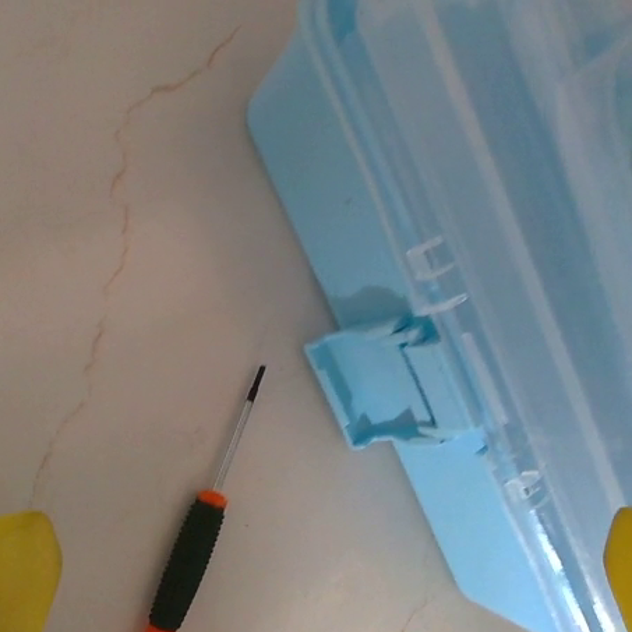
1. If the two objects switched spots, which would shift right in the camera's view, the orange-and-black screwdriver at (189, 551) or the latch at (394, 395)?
The orange-and-black screwdriver
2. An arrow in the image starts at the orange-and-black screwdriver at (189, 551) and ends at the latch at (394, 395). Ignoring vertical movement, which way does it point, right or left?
Right
